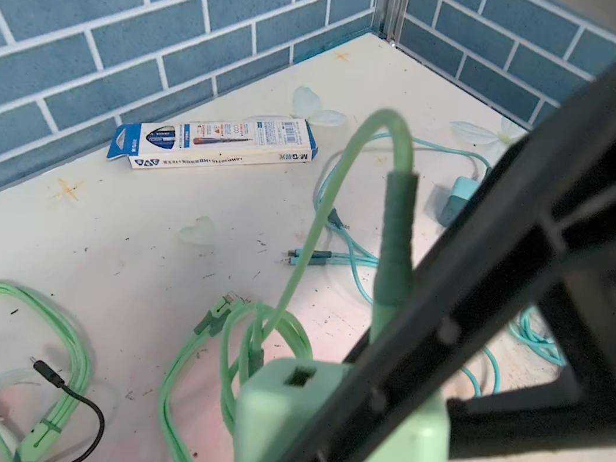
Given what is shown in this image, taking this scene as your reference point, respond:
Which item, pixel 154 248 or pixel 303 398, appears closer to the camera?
pixel 303 398

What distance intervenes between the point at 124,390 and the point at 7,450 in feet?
0.242

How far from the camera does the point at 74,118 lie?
1.405 feet

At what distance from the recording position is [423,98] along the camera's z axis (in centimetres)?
52.5

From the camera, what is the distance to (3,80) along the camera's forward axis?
1.222 feet

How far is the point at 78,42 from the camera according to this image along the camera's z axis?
0.397m

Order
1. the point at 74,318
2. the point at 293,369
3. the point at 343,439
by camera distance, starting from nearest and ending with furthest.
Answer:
the point at 343,439 → the point at 293,369 → the point at 74,318

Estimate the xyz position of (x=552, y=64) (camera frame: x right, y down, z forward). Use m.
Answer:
(0.299, -0.183, 0.517)

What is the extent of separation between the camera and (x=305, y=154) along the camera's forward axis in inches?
16.83

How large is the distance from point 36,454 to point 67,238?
0.583ft

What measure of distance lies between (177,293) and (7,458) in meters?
0.148

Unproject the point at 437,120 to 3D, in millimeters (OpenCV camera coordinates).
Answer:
(155, -118, 498)

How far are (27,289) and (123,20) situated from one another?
253 millimetres

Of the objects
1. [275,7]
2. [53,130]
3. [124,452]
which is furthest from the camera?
[275,7]

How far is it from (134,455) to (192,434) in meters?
0.038

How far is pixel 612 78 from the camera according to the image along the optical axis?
0.040m

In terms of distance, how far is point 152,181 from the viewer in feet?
1.322

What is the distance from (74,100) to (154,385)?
0.960 feet

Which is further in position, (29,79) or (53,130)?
(53,130)

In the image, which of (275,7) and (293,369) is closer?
(293,369)

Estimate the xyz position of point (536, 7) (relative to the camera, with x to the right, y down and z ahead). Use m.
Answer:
(0.270, -0.239, 0.509)

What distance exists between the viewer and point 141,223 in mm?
369

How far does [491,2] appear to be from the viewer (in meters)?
0.548
